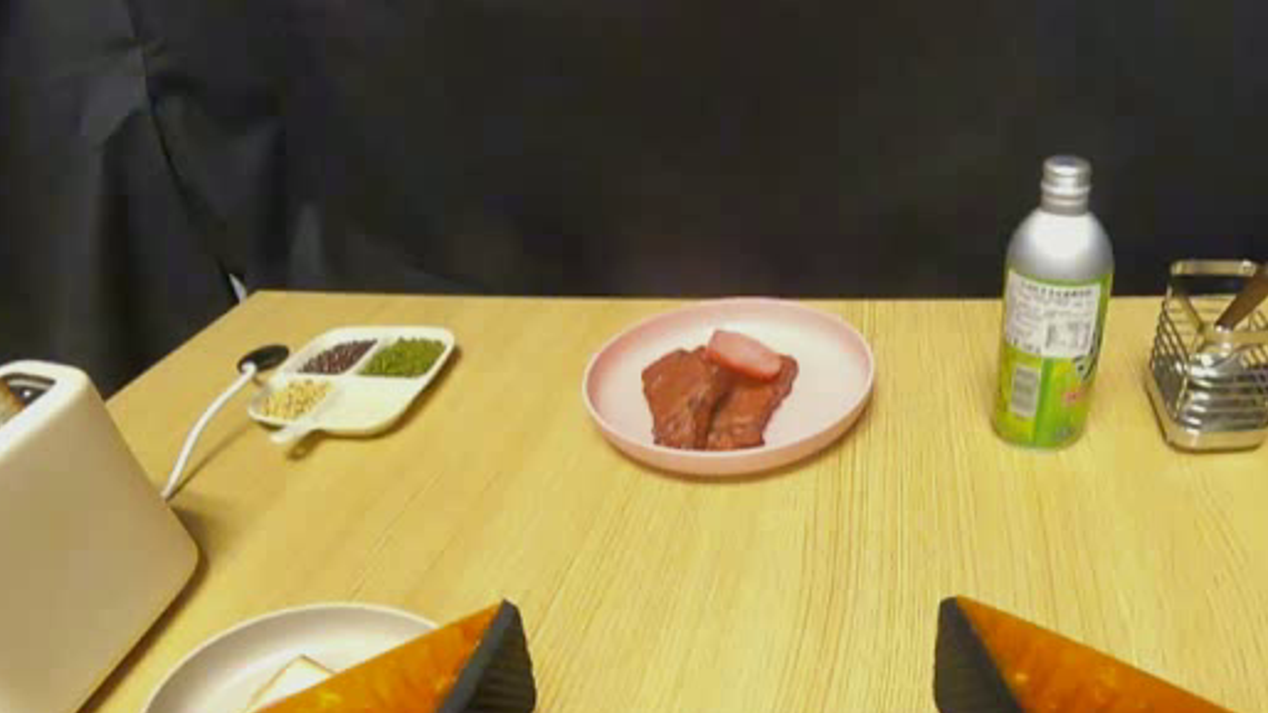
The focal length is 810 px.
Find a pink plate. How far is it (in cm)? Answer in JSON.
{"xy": [802, 331], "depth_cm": 62.7}
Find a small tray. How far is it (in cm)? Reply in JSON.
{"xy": [363, 398], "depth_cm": 58.4}
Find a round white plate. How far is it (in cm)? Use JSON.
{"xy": [341, 632], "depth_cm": 33.4}
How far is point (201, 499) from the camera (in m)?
0.477
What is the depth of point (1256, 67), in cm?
58.6
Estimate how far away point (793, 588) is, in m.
0.386
